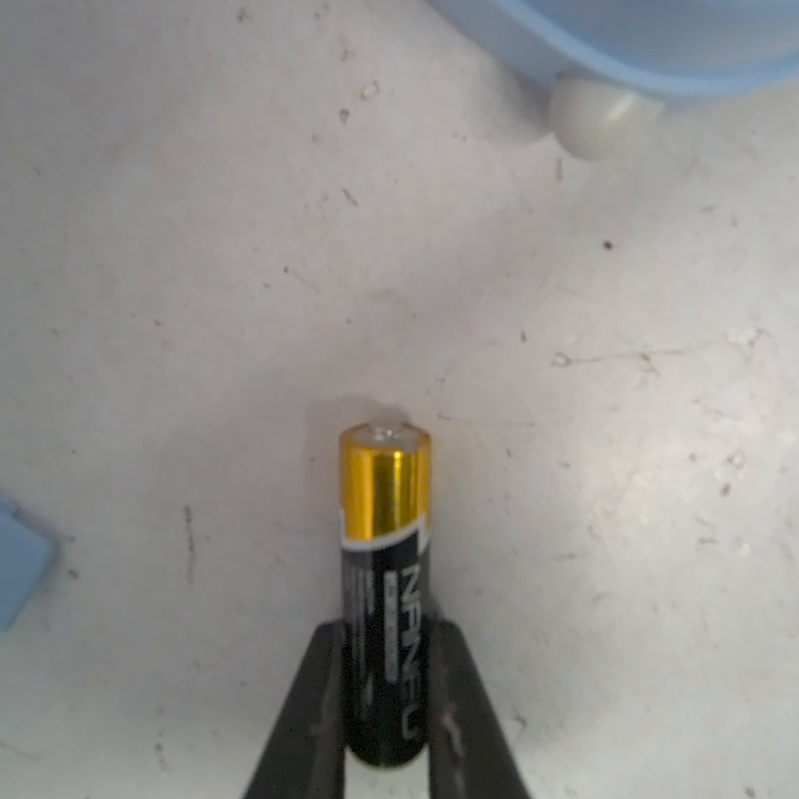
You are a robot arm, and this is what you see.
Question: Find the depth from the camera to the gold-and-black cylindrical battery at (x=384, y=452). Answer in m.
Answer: 0.081 m from the camera.

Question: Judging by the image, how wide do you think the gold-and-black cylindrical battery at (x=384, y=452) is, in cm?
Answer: The gold-and-black cylindrical battery at (x=384, y=452): about 1.3 cm.

